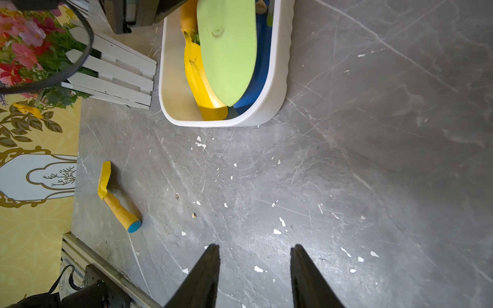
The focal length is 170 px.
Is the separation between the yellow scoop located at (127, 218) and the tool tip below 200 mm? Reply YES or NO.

NO

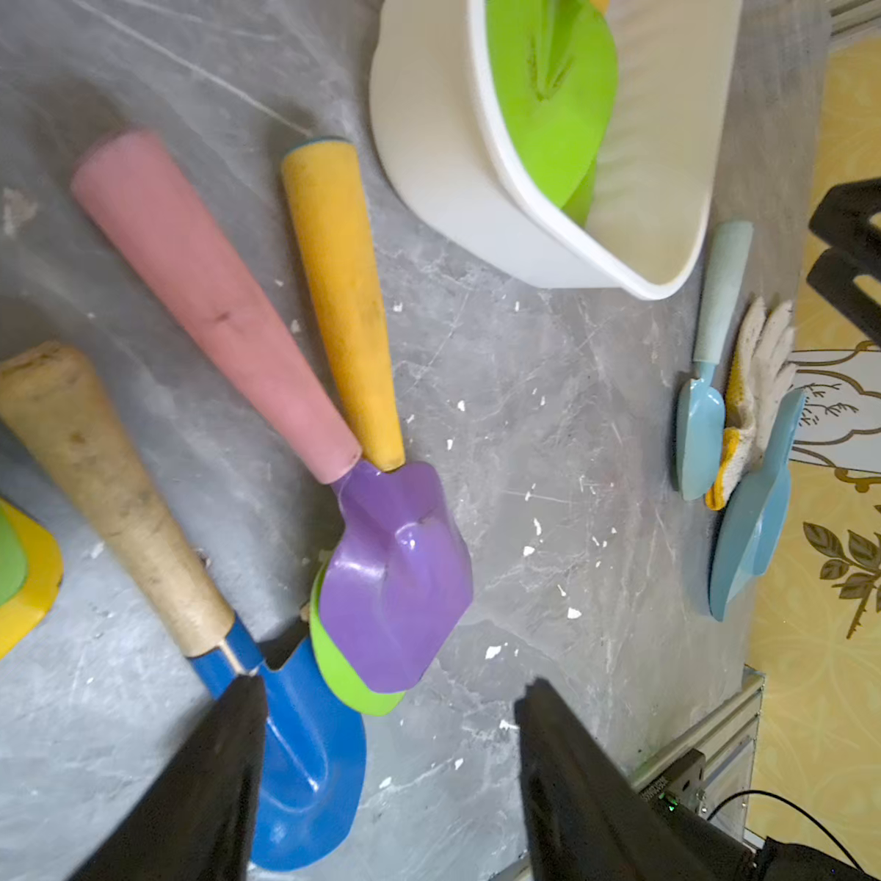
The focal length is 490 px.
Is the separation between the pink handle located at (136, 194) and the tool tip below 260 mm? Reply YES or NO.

YES

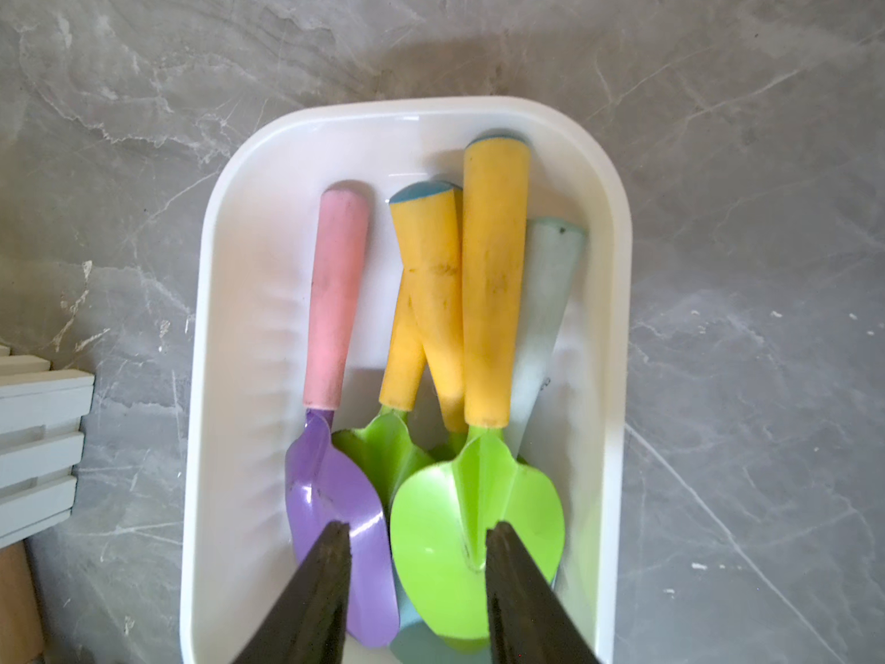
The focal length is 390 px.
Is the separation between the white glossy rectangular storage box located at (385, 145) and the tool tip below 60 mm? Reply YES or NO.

NO

